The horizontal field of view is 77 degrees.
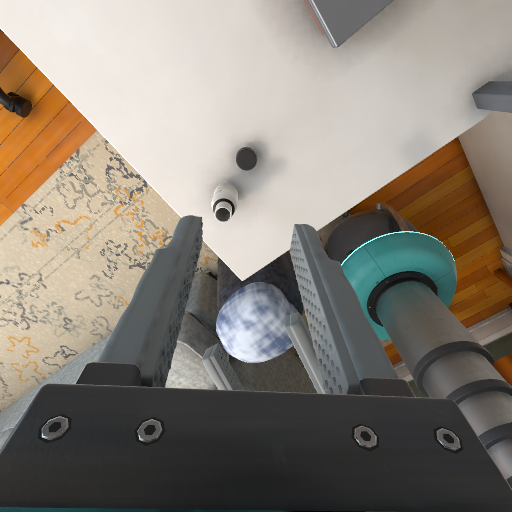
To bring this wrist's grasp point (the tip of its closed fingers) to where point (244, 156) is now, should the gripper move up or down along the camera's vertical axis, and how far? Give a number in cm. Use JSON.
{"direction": "up", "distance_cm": 9.7}

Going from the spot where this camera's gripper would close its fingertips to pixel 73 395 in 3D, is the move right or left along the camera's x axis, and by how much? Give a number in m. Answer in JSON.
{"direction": "left", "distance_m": 0.028}

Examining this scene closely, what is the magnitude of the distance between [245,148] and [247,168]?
0.021 meters

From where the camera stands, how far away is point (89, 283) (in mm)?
1293

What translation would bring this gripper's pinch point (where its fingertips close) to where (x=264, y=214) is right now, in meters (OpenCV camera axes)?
(0.015, -0.041, 0.230)

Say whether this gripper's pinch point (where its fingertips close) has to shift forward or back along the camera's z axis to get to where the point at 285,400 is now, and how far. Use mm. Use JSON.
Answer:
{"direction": "back", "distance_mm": 107}

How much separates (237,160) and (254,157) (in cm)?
1.9

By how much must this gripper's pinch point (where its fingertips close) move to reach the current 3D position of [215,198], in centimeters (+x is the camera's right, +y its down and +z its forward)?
(-3.9, -5.0, 17.4)

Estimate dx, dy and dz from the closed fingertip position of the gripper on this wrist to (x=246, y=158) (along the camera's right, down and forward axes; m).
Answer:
(-0.006, -0.096, 0.181)

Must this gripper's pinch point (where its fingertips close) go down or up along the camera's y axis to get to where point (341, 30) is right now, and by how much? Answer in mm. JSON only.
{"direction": "up", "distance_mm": 181}

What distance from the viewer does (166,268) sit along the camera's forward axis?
115mm

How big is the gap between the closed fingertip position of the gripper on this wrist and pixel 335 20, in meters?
0.223

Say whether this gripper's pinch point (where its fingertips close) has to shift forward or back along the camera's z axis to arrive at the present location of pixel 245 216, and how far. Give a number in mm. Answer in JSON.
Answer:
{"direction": "forward", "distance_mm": 231}

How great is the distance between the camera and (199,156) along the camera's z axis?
1.186 ft

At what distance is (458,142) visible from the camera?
108.1 centimetres

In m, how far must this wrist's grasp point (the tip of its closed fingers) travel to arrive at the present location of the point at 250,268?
0.269

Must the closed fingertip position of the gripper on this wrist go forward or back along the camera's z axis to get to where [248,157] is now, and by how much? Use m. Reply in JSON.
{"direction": "forward", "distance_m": 0.180}

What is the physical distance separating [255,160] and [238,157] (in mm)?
19

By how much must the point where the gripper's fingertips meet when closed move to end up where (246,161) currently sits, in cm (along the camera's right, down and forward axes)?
(-0.6, -9.3, 18.2)

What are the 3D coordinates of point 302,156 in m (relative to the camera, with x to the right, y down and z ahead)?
(0.053, -0.114, 0.365)
